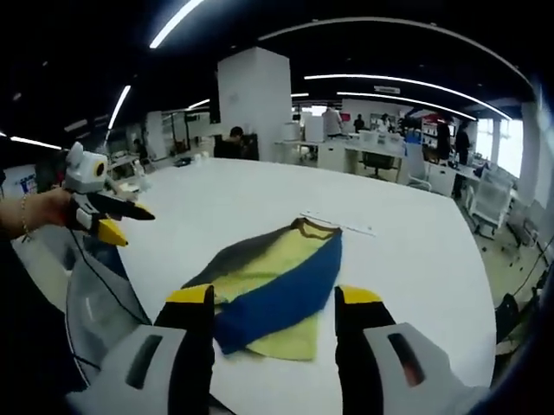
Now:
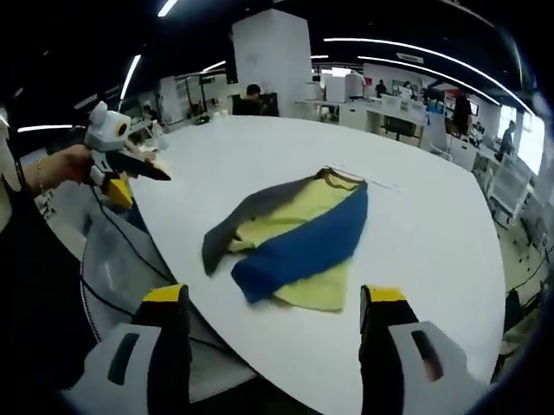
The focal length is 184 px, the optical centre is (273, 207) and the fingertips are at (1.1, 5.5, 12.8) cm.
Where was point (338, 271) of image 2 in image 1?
[309, 323]
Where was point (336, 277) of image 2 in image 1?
[307, 329]
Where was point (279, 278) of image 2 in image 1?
[252, 331]
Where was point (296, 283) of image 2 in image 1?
[268, 335]
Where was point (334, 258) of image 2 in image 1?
[306, 311]
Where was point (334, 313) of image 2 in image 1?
[306, 362]
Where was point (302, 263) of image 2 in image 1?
[275, 315]
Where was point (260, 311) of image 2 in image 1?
[234, 362]
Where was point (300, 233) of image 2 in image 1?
[273, 287]
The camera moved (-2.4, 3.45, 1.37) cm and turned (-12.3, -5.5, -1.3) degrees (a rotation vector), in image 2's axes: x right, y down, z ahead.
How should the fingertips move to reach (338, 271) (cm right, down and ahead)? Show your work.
In image 1: (309, 323)
Lens distortion: significant, but it mostly cancels in the depth
With the camera's turn undone = (309, 323) rotated by (12.3, 5.5, 1.3) degrees = (321, 276)
Shift in x = 321 − 338 = -17 px
Pixels from centre = 321 − 273 = 48 px
Depth = (focal length × move right − pixels from centre × move ahead) / shift = (184 × (-2.4) − 48 × 1.37) / (-17) = (-441.6 − 65.76) / (-17) = -507.36 / (-17) = 29.8 cm
Right of the camera ≈ 11.4 cm
Down from the camera ≈ 11.3 cm
From the fingertips = (right, down, depth) − fingertips = (11.4, 11.3, 29.8) − (1.1, 5.5, 12.8) = (10.3, 5.8, 17.0) cm
Is that point where the fingertips would close? no
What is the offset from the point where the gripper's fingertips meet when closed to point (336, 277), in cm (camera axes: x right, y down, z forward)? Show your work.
In image 1: (307, 329)
Lens distortion: too large to triangulate
Depth by eye ≈ 28.9 cm
Right of the camera ≈ 10.8 cm
Down from the camera ≈ 12.2 cm
From the fingertips = (right, down, depth) − fingertips = (10.8, 12.2, 28.9) − (1.1, 5.5, 12.8) = (9.7, 6.7, 16.1) cm
Is that point where the fingertips would close? no
